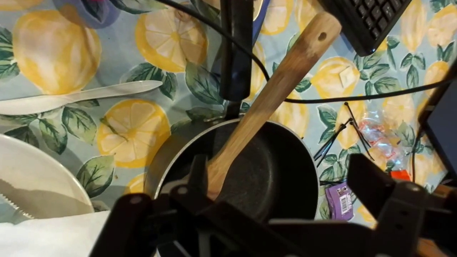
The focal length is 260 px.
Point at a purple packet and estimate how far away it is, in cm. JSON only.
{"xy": [339, 201], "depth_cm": 42.2}
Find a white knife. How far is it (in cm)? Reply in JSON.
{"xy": [79, 98], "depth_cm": 25.8}
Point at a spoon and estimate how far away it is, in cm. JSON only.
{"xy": [271, 96], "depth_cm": 22.5}
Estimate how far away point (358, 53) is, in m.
0.374
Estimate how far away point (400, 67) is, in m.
0.444
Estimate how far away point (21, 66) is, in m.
0.236
